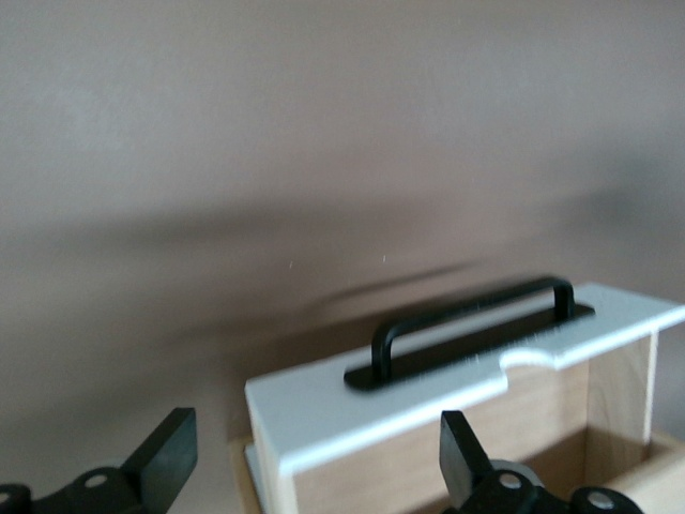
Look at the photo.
Does the camera see the surface at 37,250 at a greater distance than the surface at 649,179?

no

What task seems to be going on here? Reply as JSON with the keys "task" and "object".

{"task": "reaching toward or handling a drawer", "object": "wooden drawer with a handle"}

Depth reading at the surface at 298,106?

34.6 cm

Is the surface at 156,246 or the surface at 292,320 the nearer one?

the surface at 156,246

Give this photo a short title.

Gripper near a small wooden drawer

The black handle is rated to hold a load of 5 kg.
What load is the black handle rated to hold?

The black handle is rated to hold 5 kg.

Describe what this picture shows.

A small wooden drawer with a white front and a black handle lies with its front facing up against a plain wall, with two dark gripper fingers in the foreground.

depth of the panel at 428,391

25.0 cm

